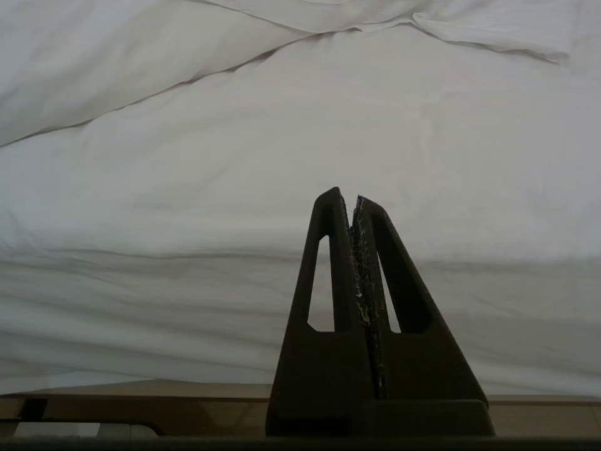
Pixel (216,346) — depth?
36.3 cm
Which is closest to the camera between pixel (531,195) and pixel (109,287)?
Pixel (531,195)
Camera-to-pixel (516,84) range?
34.4 cm
